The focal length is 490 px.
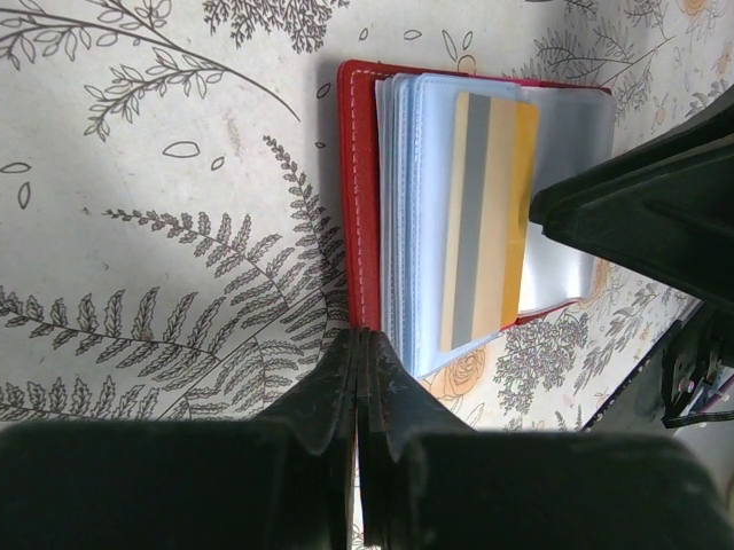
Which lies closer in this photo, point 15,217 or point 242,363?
point 15,217

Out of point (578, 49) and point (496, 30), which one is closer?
point (496, 30)

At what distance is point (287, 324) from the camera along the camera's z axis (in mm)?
148

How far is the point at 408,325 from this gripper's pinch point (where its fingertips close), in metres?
0.016

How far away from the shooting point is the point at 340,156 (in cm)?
14.6

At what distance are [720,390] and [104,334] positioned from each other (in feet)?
1.767

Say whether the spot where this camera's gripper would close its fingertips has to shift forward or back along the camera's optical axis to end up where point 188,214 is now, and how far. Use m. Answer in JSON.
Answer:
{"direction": "back", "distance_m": 0.027}

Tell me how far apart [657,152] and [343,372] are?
0.159 meters

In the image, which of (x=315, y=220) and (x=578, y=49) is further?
(x=578, y=49)

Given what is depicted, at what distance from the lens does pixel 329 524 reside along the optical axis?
5.9 centimetres

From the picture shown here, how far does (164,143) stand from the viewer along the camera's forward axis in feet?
0.377

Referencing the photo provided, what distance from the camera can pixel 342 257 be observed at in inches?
6.13

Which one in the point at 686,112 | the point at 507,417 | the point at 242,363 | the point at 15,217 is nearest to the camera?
the point at 15,217

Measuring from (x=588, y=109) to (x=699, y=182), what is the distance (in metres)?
0.063

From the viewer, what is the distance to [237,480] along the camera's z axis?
3.1cm

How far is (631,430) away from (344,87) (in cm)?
34.3

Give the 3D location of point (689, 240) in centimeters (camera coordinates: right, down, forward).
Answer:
(11.3, -1.2, 17.1)

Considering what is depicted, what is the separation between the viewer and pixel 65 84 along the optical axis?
100 millimetres

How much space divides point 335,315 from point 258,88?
71 millimetres

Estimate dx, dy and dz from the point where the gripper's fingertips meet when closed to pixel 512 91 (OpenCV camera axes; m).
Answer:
(0.052, -0.084, 0.021)

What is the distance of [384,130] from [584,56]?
5.12 inches

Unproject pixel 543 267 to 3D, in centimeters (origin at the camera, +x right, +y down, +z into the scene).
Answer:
(7.6, -0.3, 21.3)

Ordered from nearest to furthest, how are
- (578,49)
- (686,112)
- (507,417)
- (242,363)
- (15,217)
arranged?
(15,217) < (242,363) < (578,49) < (507,417) < (686,112)

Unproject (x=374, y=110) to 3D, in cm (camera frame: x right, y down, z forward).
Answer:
(0.2, -4.7, 14.0)

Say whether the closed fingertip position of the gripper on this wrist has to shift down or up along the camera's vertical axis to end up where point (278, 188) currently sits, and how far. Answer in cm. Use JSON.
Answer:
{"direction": "up", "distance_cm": 4.4}

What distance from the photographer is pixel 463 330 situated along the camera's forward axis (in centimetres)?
17.5

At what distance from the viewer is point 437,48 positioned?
161 mm
